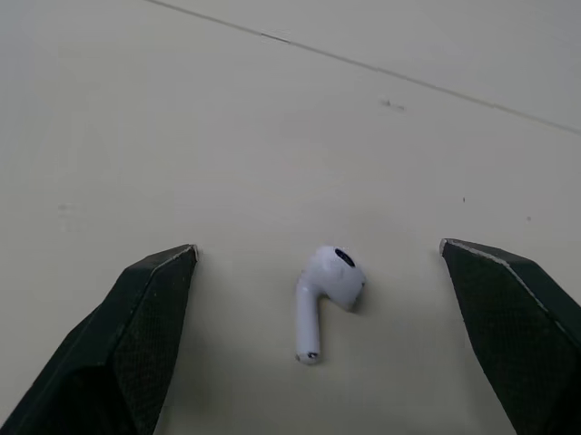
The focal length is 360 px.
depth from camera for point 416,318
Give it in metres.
About 0.10m.
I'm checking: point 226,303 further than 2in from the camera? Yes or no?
yes
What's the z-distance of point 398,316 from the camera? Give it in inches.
It's about 4in away.
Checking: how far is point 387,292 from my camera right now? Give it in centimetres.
Looks like 10cm.
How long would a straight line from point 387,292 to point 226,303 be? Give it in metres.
My estimate is 0.04m.
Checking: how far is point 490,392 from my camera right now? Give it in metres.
Approximately 0.08m.
